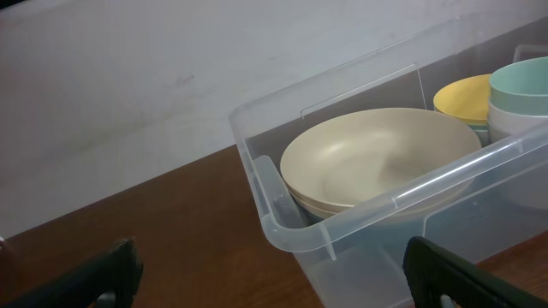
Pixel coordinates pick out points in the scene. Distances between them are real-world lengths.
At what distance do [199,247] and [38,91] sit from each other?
0.46 metres

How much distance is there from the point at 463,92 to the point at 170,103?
51.7cm

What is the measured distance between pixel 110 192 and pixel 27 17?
0.37m

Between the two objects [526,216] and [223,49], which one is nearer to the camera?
[526,216]

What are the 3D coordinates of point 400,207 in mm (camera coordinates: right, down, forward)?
(68, 29, 150)

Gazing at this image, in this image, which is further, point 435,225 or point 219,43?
point 219,43

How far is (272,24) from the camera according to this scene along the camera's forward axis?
0.56 metres

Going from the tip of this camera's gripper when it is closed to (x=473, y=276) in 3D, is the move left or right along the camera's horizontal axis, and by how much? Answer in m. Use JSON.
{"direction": "right", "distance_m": 0.048}

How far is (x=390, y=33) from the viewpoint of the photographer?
60.7cm

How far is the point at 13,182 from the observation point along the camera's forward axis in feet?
1.94

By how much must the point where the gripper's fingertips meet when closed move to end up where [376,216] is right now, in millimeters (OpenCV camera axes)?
(56, 0, 55)

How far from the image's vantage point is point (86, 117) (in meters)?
0.56

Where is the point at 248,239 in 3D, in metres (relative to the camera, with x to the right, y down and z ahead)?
(-0.034, 0.109, 0.359)

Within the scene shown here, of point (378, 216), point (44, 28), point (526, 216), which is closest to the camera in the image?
point (378, 216)

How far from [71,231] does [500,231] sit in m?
0.68

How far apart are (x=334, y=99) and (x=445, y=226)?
24.5cm

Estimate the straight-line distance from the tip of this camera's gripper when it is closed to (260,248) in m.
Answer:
0.26

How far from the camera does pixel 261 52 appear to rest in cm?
57.3

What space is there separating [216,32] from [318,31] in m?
0.21

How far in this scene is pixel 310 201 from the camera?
0.27m

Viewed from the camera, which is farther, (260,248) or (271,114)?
(271,114)

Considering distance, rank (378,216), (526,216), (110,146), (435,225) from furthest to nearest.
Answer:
(110,146) → (526,216) → (435,225) → (378,216)

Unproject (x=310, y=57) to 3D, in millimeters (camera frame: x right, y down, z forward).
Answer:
(75, -208, 596)

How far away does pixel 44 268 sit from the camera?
0.47 meters

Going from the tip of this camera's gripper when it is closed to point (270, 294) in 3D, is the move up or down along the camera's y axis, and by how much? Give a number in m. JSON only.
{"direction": "down", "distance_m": 0.109}

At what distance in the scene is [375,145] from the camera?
380mm

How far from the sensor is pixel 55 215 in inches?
25.04
